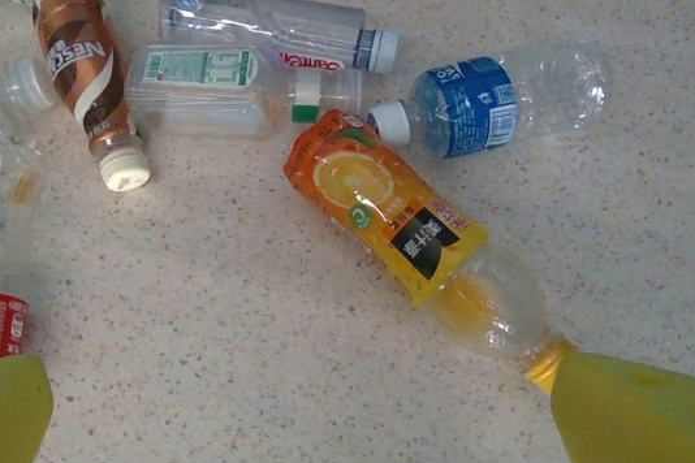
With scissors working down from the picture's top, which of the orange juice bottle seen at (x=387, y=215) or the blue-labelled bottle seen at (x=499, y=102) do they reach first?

the blue-labelled bottle

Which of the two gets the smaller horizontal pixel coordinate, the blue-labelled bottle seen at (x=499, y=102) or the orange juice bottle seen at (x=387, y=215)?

the orange juice bottle

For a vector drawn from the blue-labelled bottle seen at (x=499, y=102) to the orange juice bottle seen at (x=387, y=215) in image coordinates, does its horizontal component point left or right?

left

